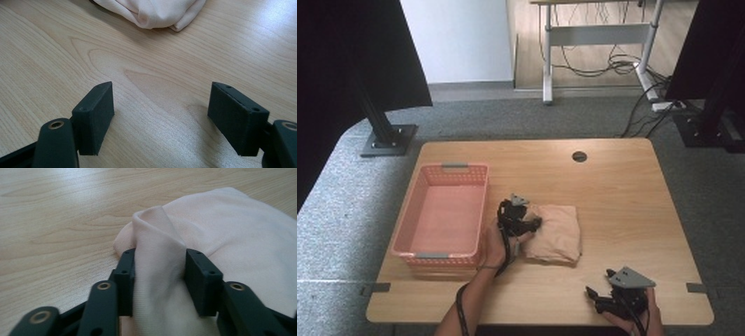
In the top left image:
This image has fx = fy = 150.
Between the spot at pixel (267, 139) and the cloth at (154, 10), the one lying at greater depth is the cloth at (154, 10).
In this image, the depth of the spot at pixel (59, 100) is roughly 11.2 cm.
The spot at pixel (86, 55) lies at roughly 13.7 cm from the camera.
The spot at pixel (84, 95) appears at a camera distance of 11.4 cm.
